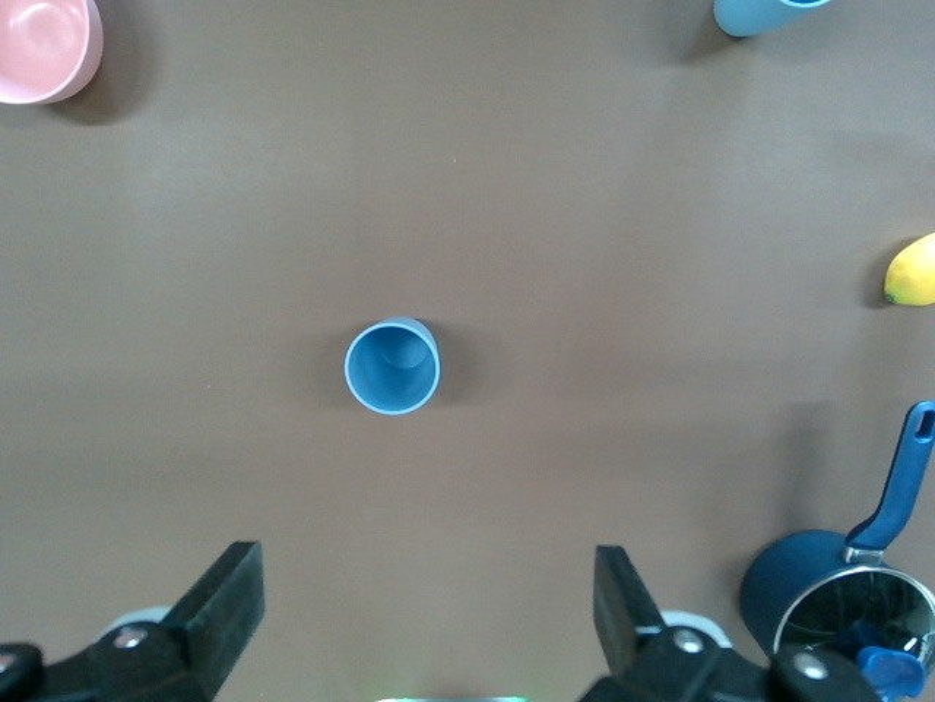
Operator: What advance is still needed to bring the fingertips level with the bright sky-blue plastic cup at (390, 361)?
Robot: 40.7 centimeters ahead.
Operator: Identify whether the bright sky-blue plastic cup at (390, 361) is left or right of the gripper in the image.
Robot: Left, judging by the image.
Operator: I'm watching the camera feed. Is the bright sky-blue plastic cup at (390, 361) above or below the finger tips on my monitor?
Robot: In the shot, the bright sky-blue plastic cup at (390, 361) is above the finger tips.
